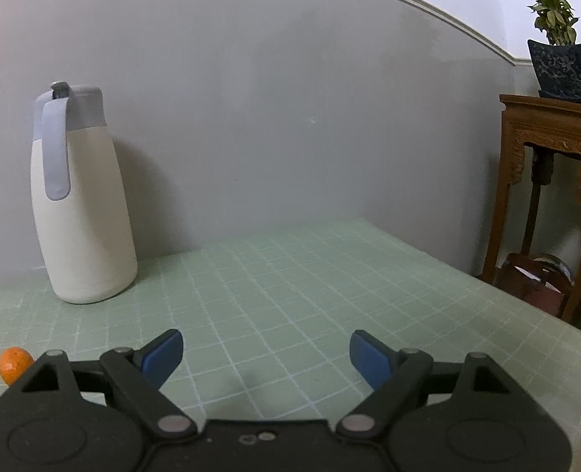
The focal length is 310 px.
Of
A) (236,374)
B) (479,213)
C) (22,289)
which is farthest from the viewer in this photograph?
(479,213)

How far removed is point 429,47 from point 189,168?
2.012 feet

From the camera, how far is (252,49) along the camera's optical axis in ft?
1.431

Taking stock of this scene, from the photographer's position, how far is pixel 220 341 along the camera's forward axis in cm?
26.4

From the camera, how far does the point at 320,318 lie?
29.9 centimetres

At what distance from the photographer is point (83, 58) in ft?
1.070

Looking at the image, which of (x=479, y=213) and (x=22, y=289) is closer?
(x=22, y=289)

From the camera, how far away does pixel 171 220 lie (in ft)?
1.490

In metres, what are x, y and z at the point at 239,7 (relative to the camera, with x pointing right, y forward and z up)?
(-0.074, 0.405, 0.377)

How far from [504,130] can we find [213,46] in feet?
2.143

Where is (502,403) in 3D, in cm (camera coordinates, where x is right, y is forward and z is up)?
(5.2, 5.4, -3.8)

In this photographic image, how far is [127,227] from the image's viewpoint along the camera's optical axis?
350mm

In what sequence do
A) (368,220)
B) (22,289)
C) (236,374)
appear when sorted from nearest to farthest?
(236,374) → (22,289) → (368,220)

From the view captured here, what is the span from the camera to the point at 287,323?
293 mm

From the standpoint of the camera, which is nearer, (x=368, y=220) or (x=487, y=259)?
(x=368, y=220)

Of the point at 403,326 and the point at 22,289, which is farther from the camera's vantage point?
the point at 22,289

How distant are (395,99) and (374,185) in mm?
193

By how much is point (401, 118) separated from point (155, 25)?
1.636ft

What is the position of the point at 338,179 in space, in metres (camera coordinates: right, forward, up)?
(0.089, 0.567, 0.106)

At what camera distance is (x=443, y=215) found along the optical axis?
0.736 metres

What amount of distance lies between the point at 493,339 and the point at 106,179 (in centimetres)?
44.4

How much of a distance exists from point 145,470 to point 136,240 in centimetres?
45.3

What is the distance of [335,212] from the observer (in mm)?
582
